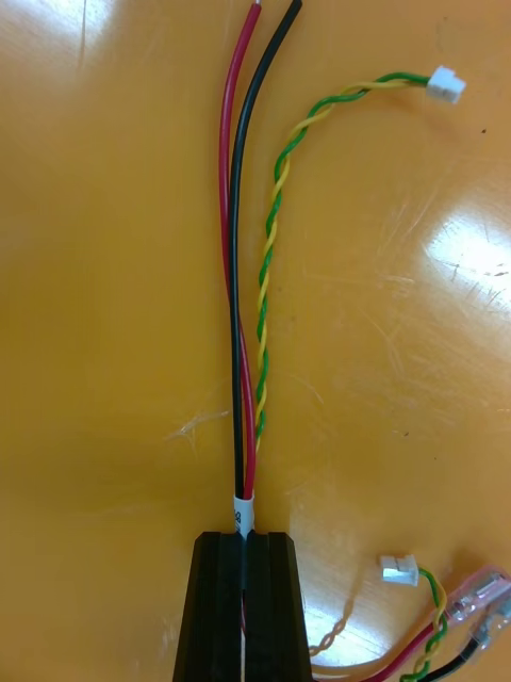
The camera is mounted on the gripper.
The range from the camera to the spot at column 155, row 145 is 8.1 centimeters.
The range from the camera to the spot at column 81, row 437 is 9.4 centimeters.
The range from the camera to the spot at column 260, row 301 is 8.8 centimeters.
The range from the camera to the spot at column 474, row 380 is 9.4 centimeters.
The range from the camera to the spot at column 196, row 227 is 8.5 centimeters.
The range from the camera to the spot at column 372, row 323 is 9.1 centimeters.
